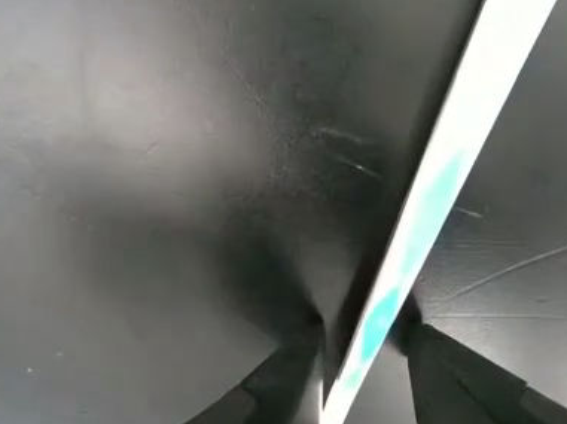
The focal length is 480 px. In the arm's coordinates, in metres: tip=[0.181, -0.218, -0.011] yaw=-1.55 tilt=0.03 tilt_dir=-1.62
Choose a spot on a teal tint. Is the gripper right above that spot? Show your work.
Teal tint: at (411, 255)
Where the gripper would land: (362, 343)
Offset right in the picture ≈ 0.009 m
Offset up in the picture ≈ 0.022 m
Picture right, in the arm's axes = (cos(yaw), sin(yaw)) = (cos(-1.55), sin(-1.55)) = (0.021, -1.000)
Picture up, in the arm's axes = (-sin(yaw), cos(yaw)) = (1.000, 0.021)
Move = offset right · picture right + offset up · picture up = 0.009 · (0.021, -1.000) + 0.022 · (1.000, 0.021) = (0.022, -0.009) m
New position = tip + move = (0.181, -0.218) + (0.022, -0.009) = (0.203, -0.227) m
Distance to move = √(0.022² + (-0.009)²) = 0.024 m
Lined up (within 0.02 m)? 0.024 ≥ 0.02, so no
